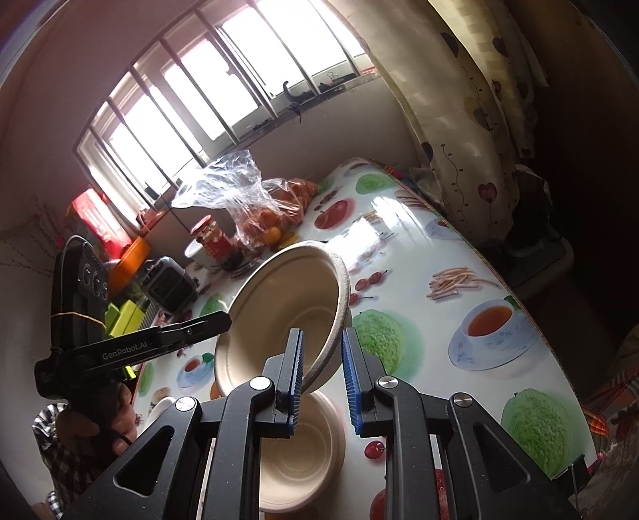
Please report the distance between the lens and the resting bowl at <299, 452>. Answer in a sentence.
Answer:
Looking through the camera, the resting bowl at <299, 452> is about 0.203 metres away.
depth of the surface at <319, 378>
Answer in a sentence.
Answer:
Seen from the camera, the surface at <319, 378> lies at a depth of 0.121 metres.
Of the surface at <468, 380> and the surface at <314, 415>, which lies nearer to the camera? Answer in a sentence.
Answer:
Looking at the surface at <468, 380> and the surface at <314, 415>, the camera sits closer to the surface at <468, 380>.
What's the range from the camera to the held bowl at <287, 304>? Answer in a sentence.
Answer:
The estimated depth of the held bowl at <287, 304> from the camera is 0.203 metres.
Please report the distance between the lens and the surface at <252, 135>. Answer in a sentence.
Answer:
From where the picture was taken, the surface at <252, 135> is about 0.640 metres away.
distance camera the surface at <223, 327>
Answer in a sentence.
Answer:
Looking through the camera, the surface at <223, 327> is about 0.188 metres away.
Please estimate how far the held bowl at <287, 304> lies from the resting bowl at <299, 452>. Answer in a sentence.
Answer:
The distance of the held bowl at <287, 304> from the resting bowl at <299, 452> is about 0.158 metres.
